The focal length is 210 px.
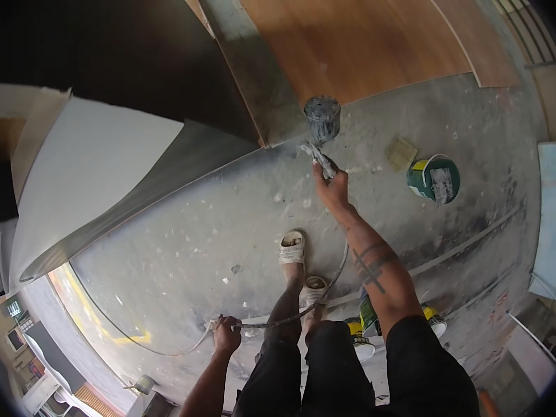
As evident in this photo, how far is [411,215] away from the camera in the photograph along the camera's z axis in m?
0.854

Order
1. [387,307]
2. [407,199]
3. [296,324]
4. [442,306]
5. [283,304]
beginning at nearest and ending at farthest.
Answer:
[387,307] < [296,324] < [283,304] < [407,199] < [442,306]

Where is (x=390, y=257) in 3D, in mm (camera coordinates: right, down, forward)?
(218, 96, 367)

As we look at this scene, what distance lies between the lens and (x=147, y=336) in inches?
45.70

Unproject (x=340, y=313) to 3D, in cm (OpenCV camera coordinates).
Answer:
(32.7, 54.4, 98.2)

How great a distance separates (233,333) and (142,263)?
0.813m

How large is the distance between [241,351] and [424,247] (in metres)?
1.194

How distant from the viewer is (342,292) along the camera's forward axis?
950mm

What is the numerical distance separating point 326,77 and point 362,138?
30.7cm

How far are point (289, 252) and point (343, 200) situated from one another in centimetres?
46.4

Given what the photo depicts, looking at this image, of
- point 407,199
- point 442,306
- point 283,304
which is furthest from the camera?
point 442,306

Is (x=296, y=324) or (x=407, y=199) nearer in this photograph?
(x=296, y=324)

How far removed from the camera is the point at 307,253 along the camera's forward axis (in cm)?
93.5

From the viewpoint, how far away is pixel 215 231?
37.38 inches

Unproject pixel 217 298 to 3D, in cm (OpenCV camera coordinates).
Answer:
(-32.1, 47.8, 103.1)

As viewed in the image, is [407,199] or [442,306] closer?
[407,199]

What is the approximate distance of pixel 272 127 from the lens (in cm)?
83.5

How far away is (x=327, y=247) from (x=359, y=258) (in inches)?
20.95

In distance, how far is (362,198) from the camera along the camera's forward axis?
0.875 m

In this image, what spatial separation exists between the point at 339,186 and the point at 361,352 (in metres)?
0.840

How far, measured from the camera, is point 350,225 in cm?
45.0

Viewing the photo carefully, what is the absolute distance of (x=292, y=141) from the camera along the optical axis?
0.842 meters
